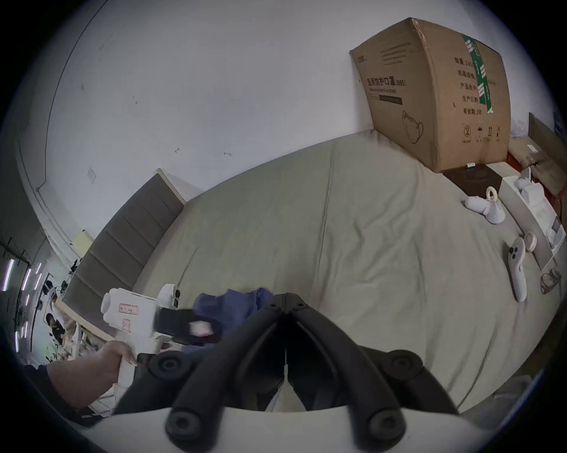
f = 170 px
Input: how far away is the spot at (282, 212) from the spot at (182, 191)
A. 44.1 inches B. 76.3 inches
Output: A.
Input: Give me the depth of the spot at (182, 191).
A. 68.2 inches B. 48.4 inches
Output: B.
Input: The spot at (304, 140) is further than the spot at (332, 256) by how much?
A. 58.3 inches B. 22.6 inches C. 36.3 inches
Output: B.
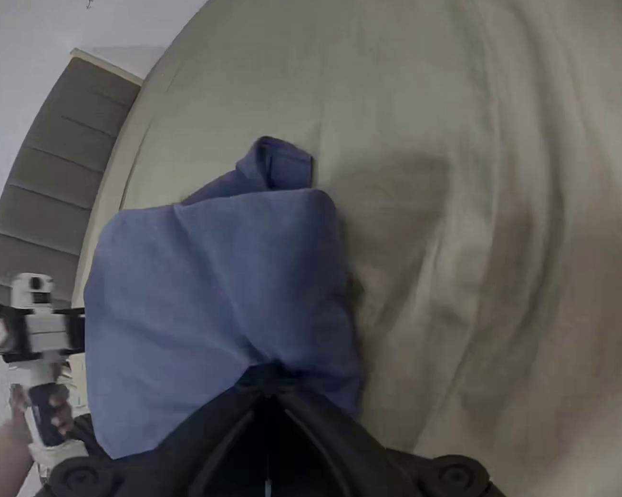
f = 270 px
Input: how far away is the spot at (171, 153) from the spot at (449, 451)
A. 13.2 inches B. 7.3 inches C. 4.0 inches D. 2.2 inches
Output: A.
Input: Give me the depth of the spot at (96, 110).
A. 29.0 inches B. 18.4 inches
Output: A.
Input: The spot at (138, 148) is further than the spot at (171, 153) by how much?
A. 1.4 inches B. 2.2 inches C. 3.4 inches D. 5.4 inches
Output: D.
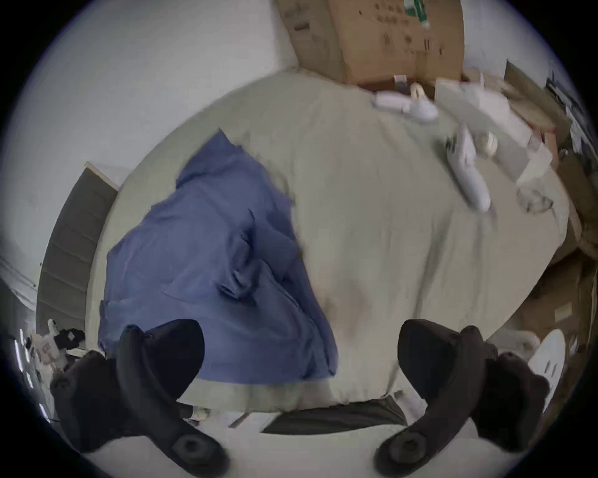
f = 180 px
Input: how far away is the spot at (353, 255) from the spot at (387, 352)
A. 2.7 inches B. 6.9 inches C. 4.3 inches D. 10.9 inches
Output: C.
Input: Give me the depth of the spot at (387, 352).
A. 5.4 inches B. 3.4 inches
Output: A.
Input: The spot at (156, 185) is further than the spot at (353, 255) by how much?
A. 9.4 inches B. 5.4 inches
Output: A.
